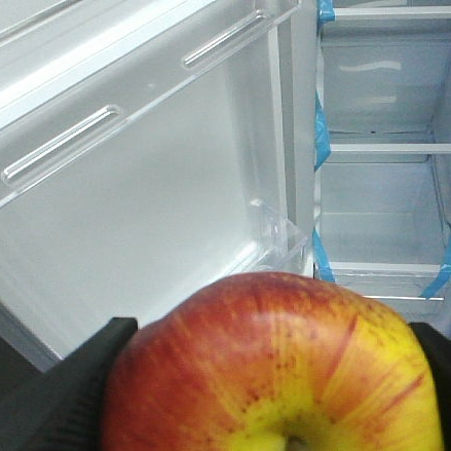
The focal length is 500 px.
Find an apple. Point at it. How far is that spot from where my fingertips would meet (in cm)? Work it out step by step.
Where the fingertips would meet: at (272, 354), depth ≈ 12.0 cm
Apple: at (277, 382), depth ≈ 8.8 cm
Ahead = object depth − fingertip depth = 8.8 − 12.0 = -3.2 cm
Right of the fingertips ≈ 0.1 cm
Down from the fingertips ≈ -0.3 cm
Straight-line distance = √(ahead² + right² + down²) = √((-3.2)² + 0.1² + (-0.3)²) = 3.2 cm
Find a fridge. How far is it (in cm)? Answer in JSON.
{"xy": [147, 149], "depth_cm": 42.1}
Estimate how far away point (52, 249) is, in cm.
38.4
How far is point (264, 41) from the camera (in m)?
0.411
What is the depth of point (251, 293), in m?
0.098
